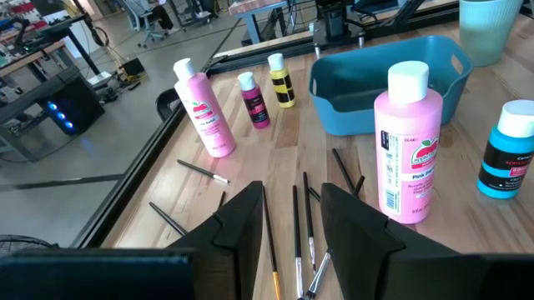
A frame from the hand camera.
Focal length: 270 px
The fingertips would draw even with the small magenta bottle at (251, 92) after a forward move of 36.2 centimetres.
The fingertips would draw even with the pink bottle at (409, 105) after a forward move of 10.9 centimetres.
Seen from the hand camera, aiming at the pink bottle at (409, 105) calls for a shift up.
The lateral move that lines the hand up with the pink bottle at (409, 105) is 9.7 centimetres to the right.
The off-center distance of the small magenta bottle at (251, 92) from the gripper centerline is 4.0 centimetres to the left.
